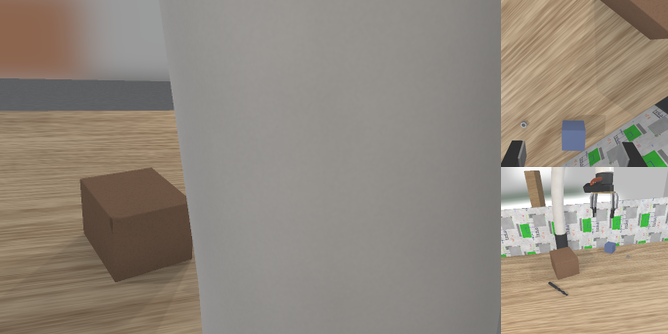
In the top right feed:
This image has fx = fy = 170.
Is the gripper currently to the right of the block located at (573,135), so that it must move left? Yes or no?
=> no
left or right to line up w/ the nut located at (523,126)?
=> left
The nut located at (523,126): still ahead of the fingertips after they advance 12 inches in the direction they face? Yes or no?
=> no
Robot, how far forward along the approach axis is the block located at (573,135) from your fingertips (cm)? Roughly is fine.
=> about 16 centimetres
